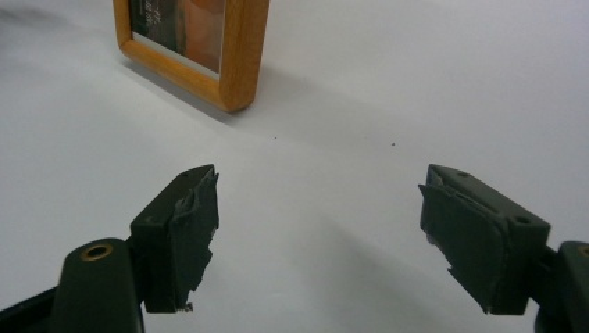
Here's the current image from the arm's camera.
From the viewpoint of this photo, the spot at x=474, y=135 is 7 in away.
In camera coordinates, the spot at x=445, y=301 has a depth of 5 in.
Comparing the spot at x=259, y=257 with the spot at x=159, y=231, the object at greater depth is the spot at x=259, y=257.
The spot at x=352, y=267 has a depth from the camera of 5 in.
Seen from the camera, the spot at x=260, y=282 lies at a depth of 5 in.
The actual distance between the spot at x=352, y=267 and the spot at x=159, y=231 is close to 4 in.
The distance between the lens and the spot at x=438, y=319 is 5 in.
